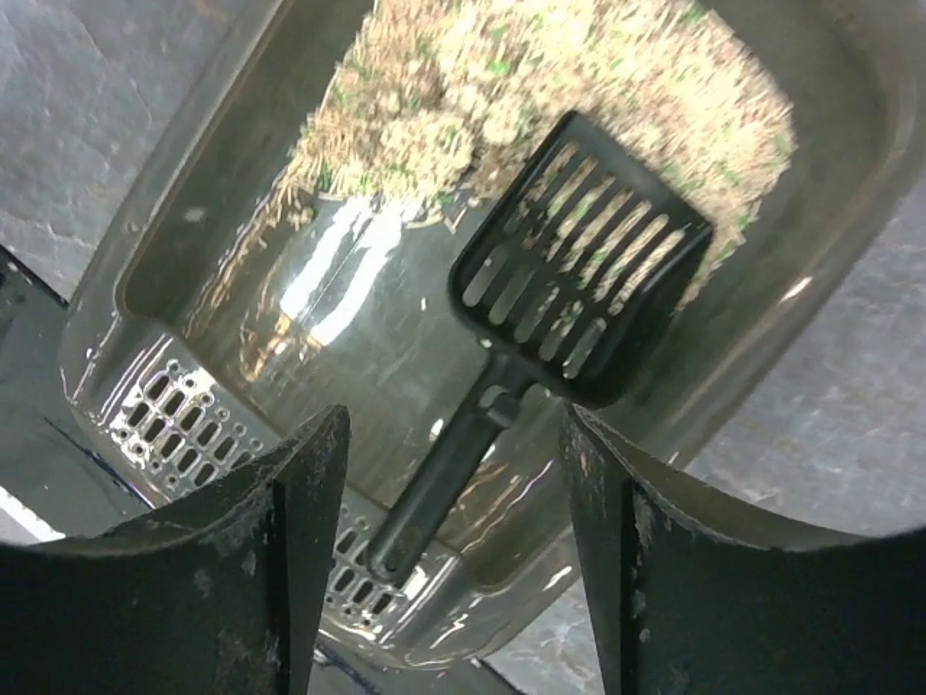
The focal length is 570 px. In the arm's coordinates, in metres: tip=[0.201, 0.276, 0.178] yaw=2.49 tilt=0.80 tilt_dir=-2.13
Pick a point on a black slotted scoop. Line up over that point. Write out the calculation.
Black slotted scoop: at (573, 275)
Spot straight below the gripper: (480, 355)
Offset right in the image: about 0.048 m
Offset up in the image: about 0.042 m
Image right, in the arm's axes = (cos(yaw), sin(yaw)) = (cos(2.49), sin(2.49)) = (-0.795, 0.606)
Image up, in the arm's axes = (-sin(yaw), cos(yaw)) = (-0.606, -0.795)
Move = offset right * image right + offset up * image up = 0.048 * (-0.795, 0.606) + 0.042 * (-0.606, -0.795) = (-0.064, -0.004) m
Target = tip + move = (0.201, 0.276) + (-0.064, -0.004) = (0.137, 0.272) m
Length of the move = sqrt((-0.064)^2 + (-0.004)^2) = 0.064 m
Lined up to begin with (within 0.02 m)? 0.064 >= 0.02, so no
